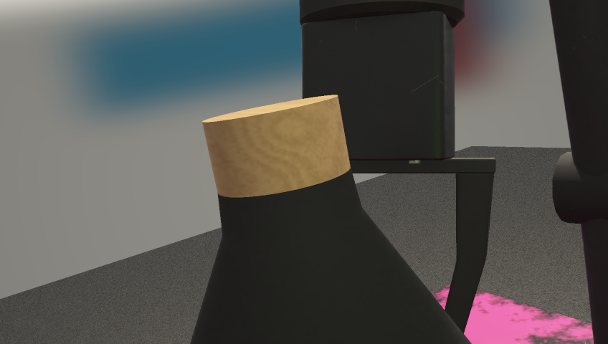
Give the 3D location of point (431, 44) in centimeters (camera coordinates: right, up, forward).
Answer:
(4.9, 4.9, 22.2)

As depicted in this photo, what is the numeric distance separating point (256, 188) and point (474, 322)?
24.09 inches

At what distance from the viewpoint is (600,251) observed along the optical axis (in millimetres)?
436

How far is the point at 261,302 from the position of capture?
4.48 inches

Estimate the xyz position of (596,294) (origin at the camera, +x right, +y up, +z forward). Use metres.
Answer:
(0.225, -0.095, 0.448)

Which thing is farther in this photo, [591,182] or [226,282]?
[591,182]

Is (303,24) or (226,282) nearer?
(226,282)

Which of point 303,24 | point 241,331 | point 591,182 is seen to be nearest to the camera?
point 241,331

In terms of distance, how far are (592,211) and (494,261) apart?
2.670 m

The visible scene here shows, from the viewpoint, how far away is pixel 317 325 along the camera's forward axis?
11.1 cm

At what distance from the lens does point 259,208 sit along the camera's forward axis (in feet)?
0.381

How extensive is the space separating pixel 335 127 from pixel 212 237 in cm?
444.4

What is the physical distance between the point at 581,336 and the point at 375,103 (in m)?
0.487

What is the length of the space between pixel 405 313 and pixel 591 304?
0.406 metres

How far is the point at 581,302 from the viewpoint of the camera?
2.369 metres

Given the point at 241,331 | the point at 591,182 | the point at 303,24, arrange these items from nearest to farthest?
the point at 241,331 → the point at 303,24 → the point at 591,182

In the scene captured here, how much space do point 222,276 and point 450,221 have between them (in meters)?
3.772

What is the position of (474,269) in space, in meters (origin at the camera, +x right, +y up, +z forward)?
(0.068, -0.039, 0.234)

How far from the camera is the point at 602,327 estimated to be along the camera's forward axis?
0.451 m

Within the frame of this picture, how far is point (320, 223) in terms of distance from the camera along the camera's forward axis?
117mm

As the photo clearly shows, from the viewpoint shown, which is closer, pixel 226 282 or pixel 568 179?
pixel 226 282

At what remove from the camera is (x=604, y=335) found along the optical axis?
0.451 metres

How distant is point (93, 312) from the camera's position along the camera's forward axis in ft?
10.949
